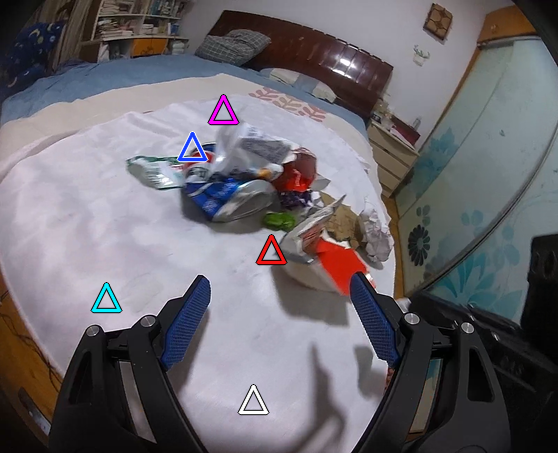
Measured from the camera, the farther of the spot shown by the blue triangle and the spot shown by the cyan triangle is the spot shown by the blue triangle.
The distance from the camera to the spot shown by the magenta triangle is 53.0 cm.
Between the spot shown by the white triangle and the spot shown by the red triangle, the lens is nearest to the spot shown by the white triangle.
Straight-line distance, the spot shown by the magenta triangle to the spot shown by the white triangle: 62.7 cm.
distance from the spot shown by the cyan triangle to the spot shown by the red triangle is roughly 14.9 cm
